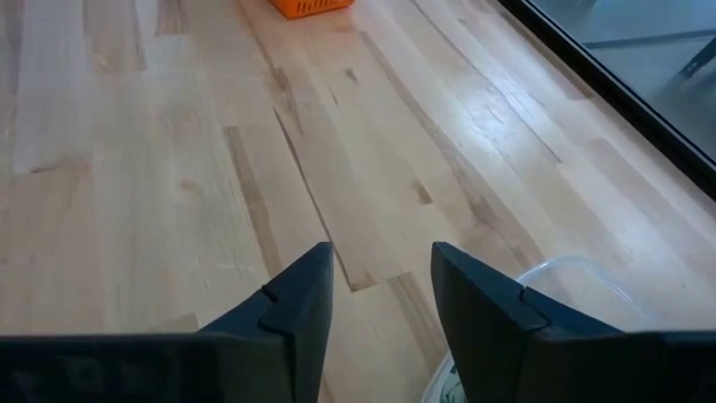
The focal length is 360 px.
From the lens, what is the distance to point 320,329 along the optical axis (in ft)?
0.27

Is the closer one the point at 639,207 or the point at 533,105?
the point at 639,207

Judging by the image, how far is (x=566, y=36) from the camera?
44.5 cm

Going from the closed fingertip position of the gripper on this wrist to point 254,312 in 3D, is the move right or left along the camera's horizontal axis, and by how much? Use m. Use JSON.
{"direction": "left", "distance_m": 0.029}

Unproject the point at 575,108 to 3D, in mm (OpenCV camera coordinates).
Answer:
(232, -98, 384)

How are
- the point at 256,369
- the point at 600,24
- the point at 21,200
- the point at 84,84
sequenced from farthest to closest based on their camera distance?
the point at 600,24
the point at 84,84
the point at 21,200
the point at 256,369

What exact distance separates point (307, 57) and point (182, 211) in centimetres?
19.5

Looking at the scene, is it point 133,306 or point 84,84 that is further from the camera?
point 84,84

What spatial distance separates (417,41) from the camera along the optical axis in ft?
1.32

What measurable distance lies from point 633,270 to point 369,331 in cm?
21.2

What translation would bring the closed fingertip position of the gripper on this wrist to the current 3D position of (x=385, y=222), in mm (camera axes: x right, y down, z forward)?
(10, -3, 149)

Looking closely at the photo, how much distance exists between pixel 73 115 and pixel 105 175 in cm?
6.3

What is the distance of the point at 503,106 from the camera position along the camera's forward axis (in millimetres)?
362

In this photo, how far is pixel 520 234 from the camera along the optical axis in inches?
10.76

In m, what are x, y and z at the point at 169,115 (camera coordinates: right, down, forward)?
(-0.142, -0.065, 0.278)

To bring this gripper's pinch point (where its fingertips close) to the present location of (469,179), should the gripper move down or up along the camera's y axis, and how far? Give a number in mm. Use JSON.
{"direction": "up", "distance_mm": 35}

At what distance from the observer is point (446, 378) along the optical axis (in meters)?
0.20

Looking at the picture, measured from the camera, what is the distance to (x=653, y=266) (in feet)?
0.91

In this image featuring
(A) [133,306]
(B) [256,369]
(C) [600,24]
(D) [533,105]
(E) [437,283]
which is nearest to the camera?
(B) [256,369]

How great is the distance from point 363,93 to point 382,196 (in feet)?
0.38

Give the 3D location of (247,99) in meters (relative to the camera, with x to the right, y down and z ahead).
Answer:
(-0.090, -0.084, 0.303)

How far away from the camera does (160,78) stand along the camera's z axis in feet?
0.98

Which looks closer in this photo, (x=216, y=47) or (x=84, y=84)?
(x=84, y=84)

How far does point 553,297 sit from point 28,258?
0.32m

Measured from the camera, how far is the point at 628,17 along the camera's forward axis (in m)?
2.57

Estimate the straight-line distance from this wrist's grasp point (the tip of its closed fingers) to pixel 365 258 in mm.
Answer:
131

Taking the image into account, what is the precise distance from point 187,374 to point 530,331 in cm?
5.3
